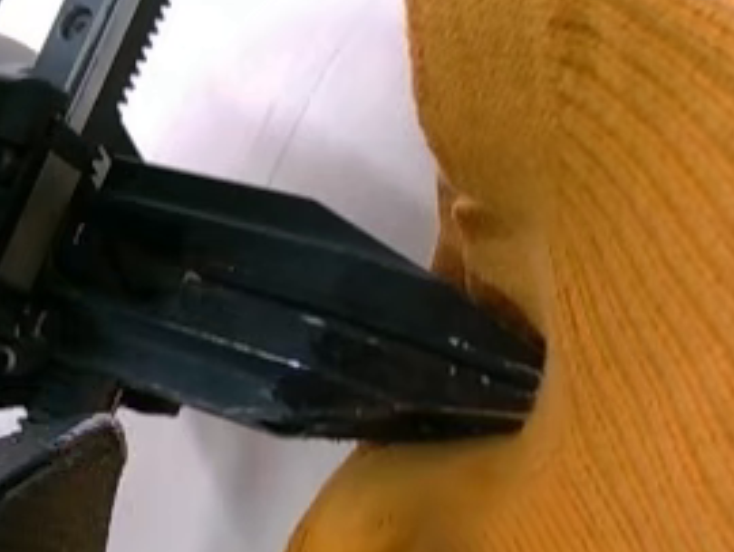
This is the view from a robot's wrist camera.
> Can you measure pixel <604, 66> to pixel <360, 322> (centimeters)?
roughly 6.0 cm
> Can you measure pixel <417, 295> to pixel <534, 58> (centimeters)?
roughly 4.9 cm
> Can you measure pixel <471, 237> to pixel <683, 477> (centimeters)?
roughly 5.8 cm
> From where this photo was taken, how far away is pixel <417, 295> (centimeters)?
roughly 13.0 cm
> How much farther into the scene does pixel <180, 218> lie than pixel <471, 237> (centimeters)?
roughly 2.7 cm
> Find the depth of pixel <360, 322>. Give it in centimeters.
roughly 13.2 cm
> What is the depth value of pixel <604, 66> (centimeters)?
roughly 7.8 cm
